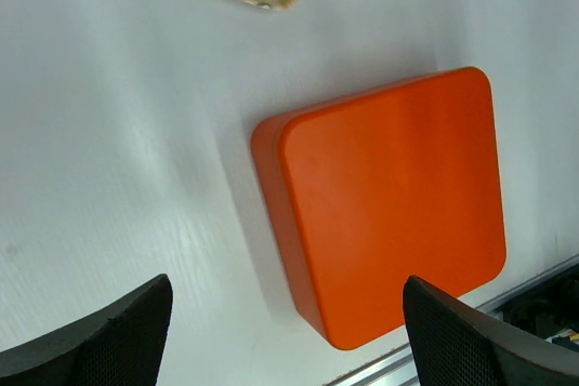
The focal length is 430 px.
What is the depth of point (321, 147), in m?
0.283
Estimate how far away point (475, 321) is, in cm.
10.2
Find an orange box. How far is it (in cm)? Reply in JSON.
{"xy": [380, 178], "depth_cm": 30.5}
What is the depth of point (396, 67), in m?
0.363
